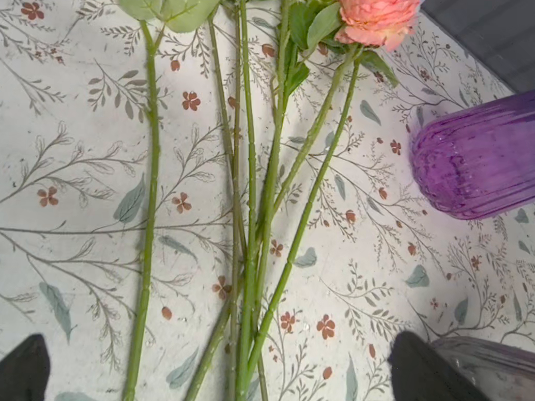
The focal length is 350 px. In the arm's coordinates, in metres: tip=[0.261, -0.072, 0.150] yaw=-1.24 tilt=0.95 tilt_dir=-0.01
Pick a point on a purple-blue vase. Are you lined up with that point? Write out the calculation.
Purple-blue vase: at (510, 150)
Where the gripper would land if it went straight down: (117, 334)
Gap right in the picture ≈ 0.297 m
Gap up in the picture ≈ 0.129 m
Picture right, in the arm's axes = (cos(yaw), sin(yaw)) = (cos(-1.24), sin(-1.24)) = (0.325, -0.946)
Picture up, in the arm's axes = (-sin(yaw), cos(yaw)) = (0.946, 0.325)
Move = gap right × picture right + gap up × picture up = 0.297 × (0.325, -0.946) + 0.129 × (0.946, 0.325) = (0.219, -0.239) m
New position = tip + move = (0.261, -0.072) + (0.219, -0.239) = (0.480, -0.311) m
Length of the move = √(0.219² + (-0.239)²) = 0.324 m
Lined up (within 0.02 m)? 0.324 ≥ 0.02, so no
